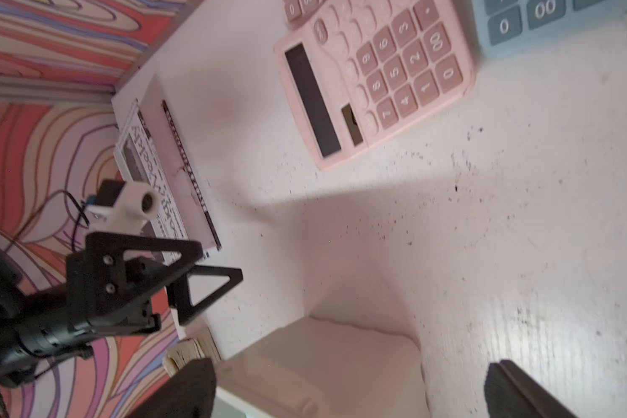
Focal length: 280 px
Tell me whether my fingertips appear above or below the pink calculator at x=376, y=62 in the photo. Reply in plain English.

In the photo, the fingertips are below the pink calculator at x=376, y=62.

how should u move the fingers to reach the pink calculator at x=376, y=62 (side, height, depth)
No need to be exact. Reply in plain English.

The displacement from the fingertips to the pink calculator at x=376, y=62 in the end-effector frame is 1 centimeter to the right, 9 centimeters up and 19 centimeters forward.

